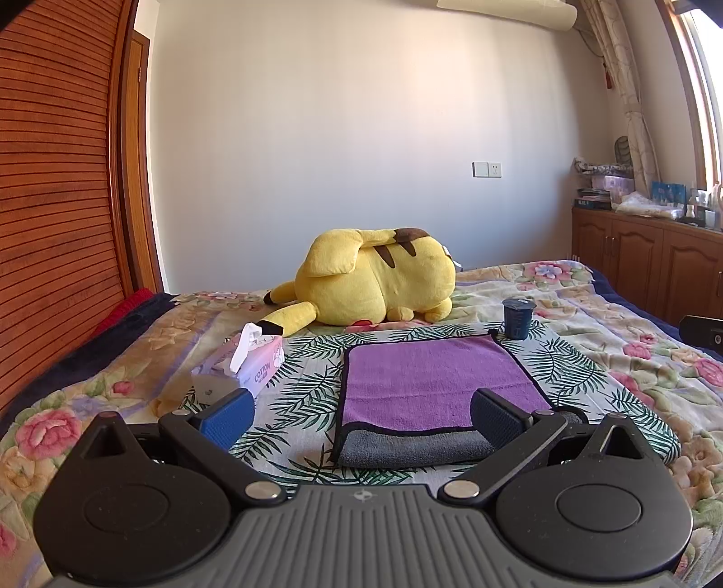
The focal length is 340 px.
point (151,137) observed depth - 146cm
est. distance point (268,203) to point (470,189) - 107cm
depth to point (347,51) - 139cm
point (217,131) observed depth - 150cm
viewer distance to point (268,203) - 165cm
